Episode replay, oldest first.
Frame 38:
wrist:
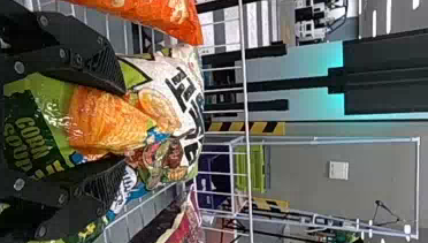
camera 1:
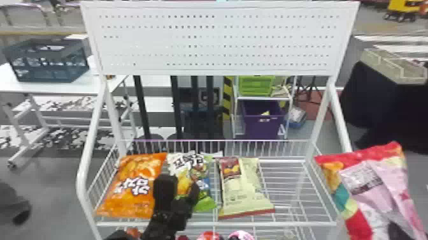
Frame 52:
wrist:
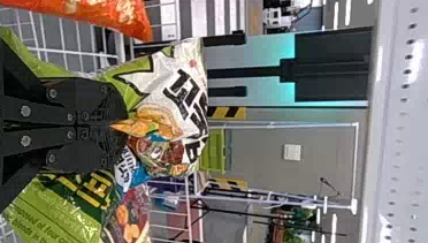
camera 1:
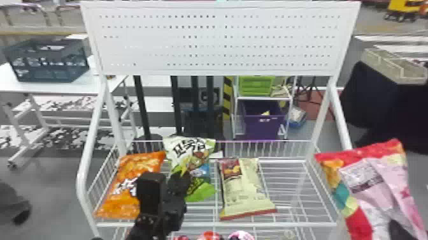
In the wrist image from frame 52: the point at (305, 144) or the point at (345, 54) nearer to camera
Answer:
point at (345, 54)
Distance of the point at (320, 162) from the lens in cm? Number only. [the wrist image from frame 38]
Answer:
185
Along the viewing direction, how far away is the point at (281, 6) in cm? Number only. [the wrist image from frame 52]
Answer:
895
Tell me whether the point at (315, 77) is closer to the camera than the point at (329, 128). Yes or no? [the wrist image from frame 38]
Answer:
yes
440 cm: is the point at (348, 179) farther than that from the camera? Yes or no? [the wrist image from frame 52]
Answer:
no
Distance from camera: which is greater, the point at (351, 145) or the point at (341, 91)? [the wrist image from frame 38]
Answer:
point at (351, 145)
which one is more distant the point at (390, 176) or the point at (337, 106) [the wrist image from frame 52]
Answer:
point at (337, 106)
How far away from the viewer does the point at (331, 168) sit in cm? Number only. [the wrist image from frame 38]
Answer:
182
